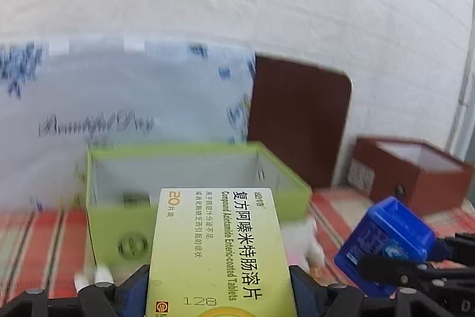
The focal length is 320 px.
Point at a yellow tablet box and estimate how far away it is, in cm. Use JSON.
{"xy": [221, 295], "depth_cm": 12.9}
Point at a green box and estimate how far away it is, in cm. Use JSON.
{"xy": [126, 177], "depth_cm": 46.3}
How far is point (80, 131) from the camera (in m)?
0.417
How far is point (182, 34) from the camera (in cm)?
42.5
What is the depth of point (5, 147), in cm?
38.3
